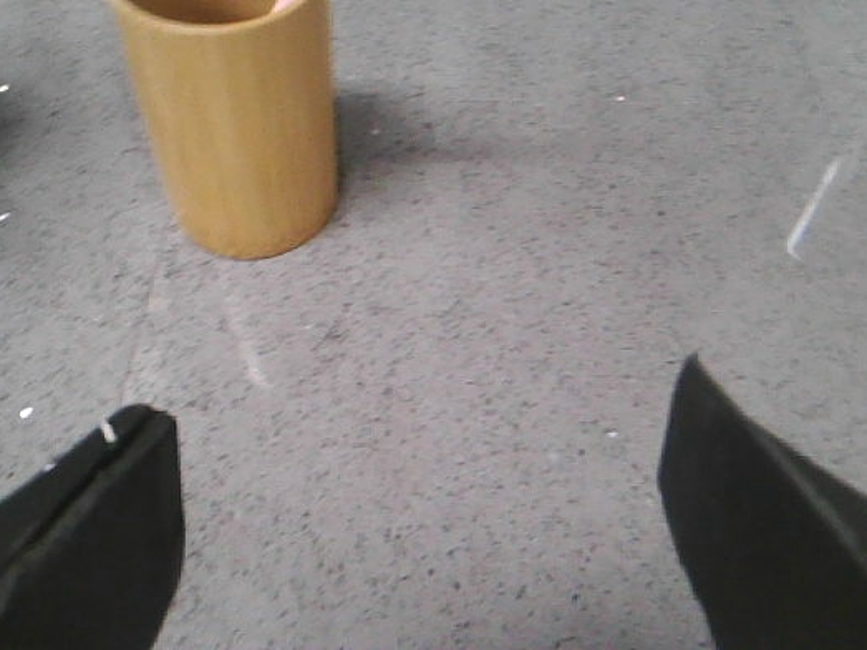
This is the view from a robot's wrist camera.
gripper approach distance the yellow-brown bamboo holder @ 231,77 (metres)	0.192
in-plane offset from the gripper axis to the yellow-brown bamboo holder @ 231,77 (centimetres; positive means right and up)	[-6.5, 2.1]
